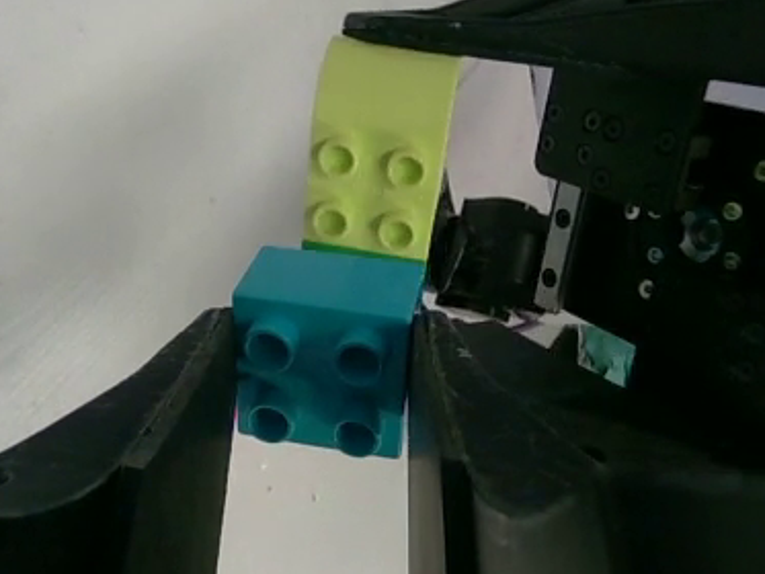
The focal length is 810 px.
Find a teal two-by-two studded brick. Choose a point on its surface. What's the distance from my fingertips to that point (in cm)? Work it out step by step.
Where the fingertips would meet: pixel (310, 329), depth ≈ 14.9 cm
Teal two-by-two studded brick: pixel (323, 318), depth ≈ 13.4 cm
Ahead = object depth - fingertip depth = 13.4 - 14.9 = -1.5 cm
Right of the fingertips ≈ 0.3 cm
Down from the fingertips ≈ -0.4 cm
Total distance = √(ahead² + right² + down²) = √((-1.5)² + 0.3² + (-0.4)²) = 1.6 cm
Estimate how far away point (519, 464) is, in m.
0.079
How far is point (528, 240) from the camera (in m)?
0.532
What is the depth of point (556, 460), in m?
0.081
